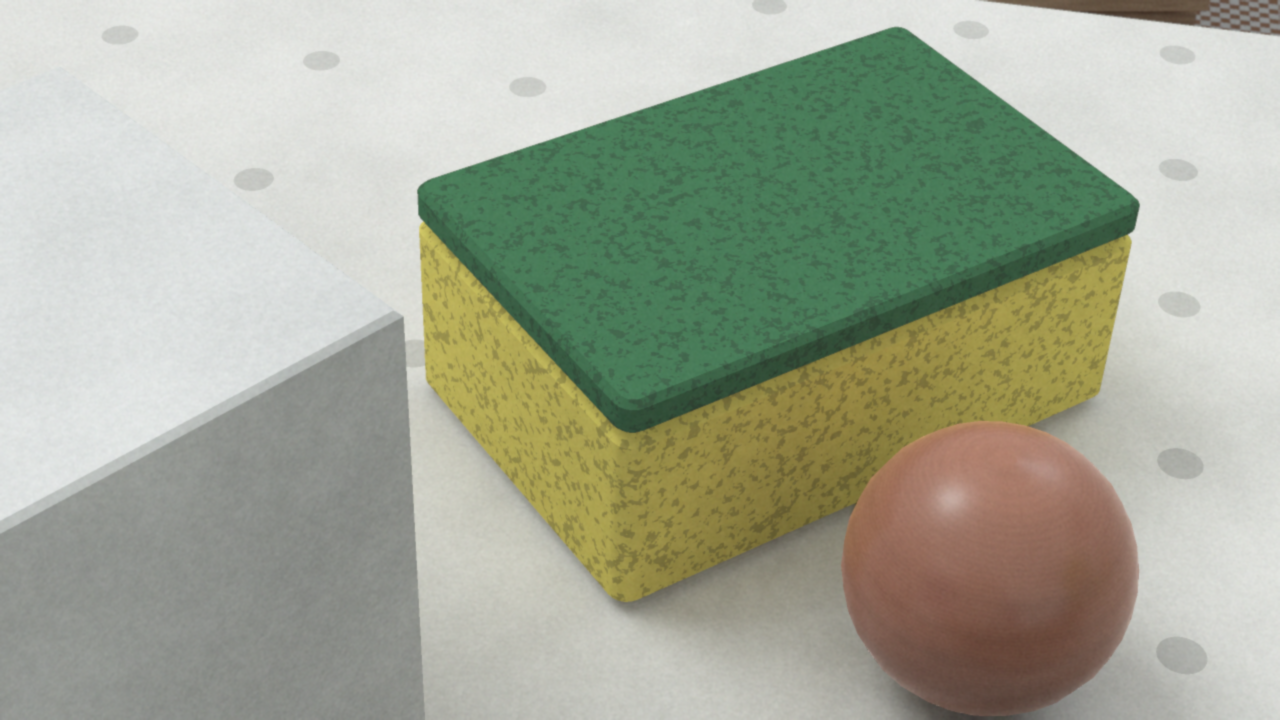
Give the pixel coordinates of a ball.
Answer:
(990, 568)

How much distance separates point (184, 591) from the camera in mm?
236

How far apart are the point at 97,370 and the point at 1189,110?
0.256m

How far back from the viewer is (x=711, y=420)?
298 millimetres

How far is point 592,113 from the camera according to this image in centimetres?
41.3

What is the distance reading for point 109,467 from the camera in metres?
0.219

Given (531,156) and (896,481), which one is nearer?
(896,481)

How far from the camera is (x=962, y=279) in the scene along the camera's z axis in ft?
1.024

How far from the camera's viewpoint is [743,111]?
0.343 metres

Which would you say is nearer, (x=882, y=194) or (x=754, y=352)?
(x=754, y=352)

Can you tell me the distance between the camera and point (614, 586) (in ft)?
1.018

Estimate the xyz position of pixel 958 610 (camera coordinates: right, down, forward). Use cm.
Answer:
(4.1, 3.2, 27.5)

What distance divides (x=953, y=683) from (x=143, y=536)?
0.110 meters

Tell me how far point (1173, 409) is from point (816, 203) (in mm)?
73

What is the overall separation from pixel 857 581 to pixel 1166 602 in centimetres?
5.8

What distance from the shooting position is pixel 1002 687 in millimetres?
280

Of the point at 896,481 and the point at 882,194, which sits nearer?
the point at 896,481

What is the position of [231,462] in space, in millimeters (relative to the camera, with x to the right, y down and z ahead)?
(-44, 11, 231)
